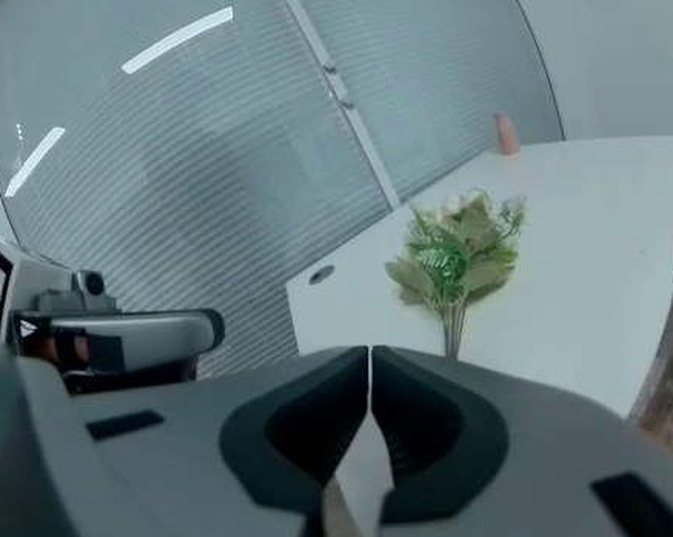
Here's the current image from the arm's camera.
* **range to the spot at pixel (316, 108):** 20.9 inches.
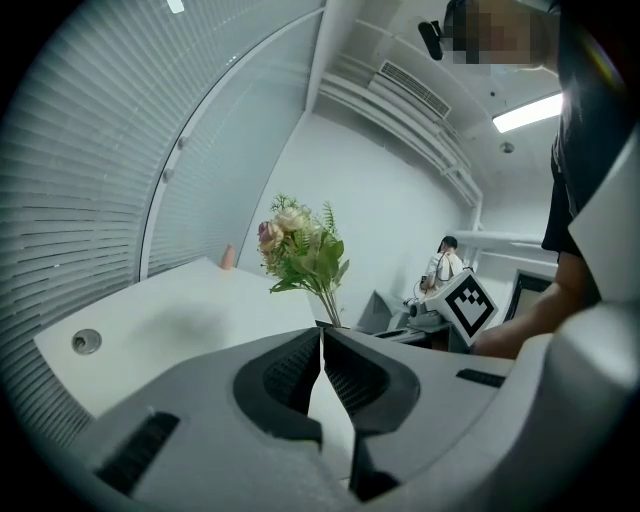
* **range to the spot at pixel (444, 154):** 57.5 inches.
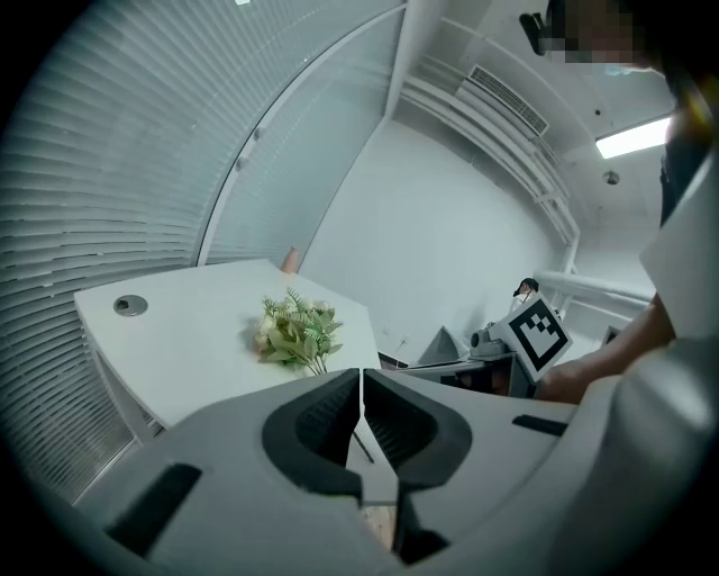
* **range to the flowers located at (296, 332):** 10.8 inches.
